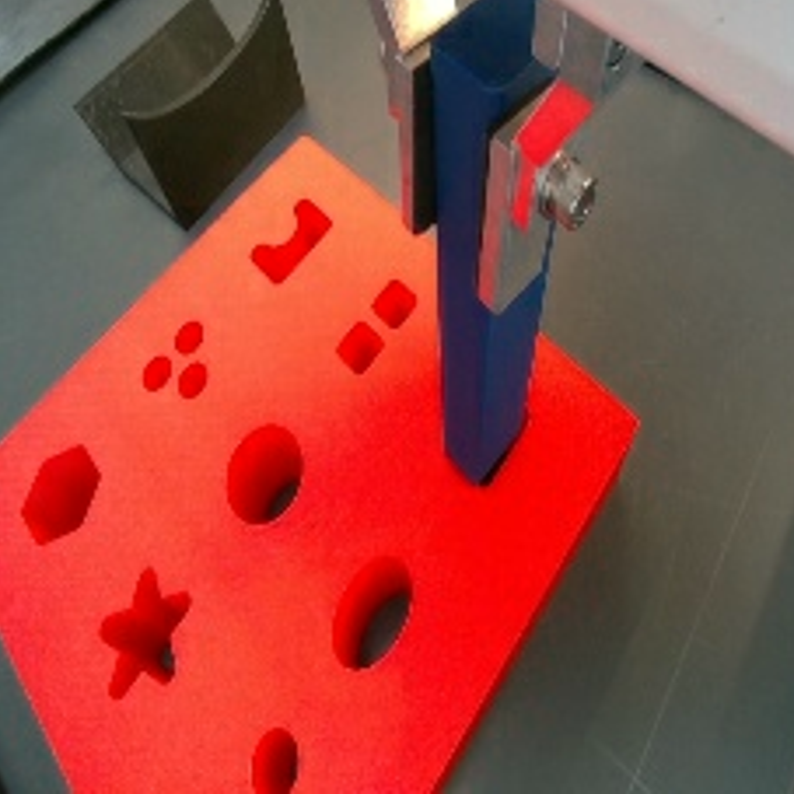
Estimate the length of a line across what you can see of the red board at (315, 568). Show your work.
True size ≈ 23.1 cm
Endpoints: (78, 366), (482, 711)
Size in pixels = sqrt((482 - 78)^2 + (711 - 366)^2) = 531 px
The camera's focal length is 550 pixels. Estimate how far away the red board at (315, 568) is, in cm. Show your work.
Depth = focal length * true size / size in pixels = 550 * 23.1 / 531 = 23.9 cm
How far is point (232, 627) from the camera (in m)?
0.219
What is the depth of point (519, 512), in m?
0.228
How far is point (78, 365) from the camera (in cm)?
27.6
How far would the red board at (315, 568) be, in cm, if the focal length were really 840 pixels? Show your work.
Depth = focal length * true size / size in pixels = 840 * 23.1 / 531 = 36.5 cm
